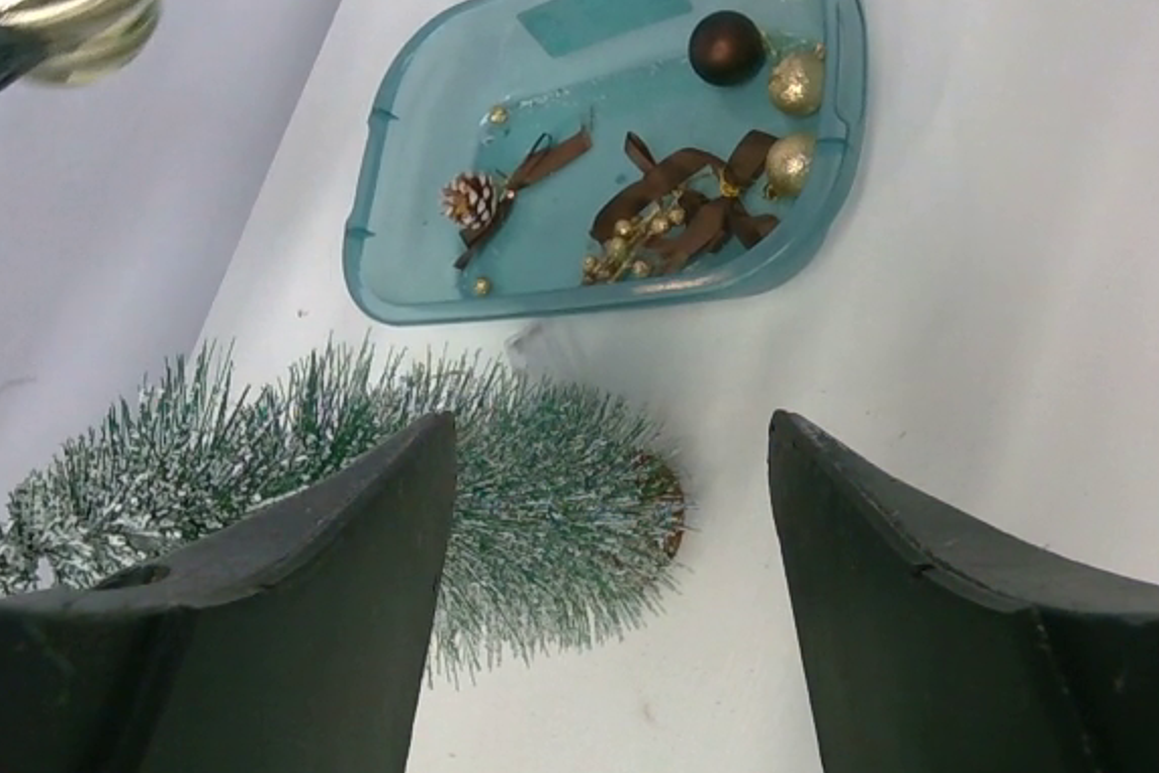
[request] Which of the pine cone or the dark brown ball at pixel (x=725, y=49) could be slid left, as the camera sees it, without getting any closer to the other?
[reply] The pine cone
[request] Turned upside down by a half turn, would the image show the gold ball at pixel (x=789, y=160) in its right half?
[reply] No
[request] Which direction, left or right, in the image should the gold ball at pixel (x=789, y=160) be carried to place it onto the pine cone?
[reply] Left
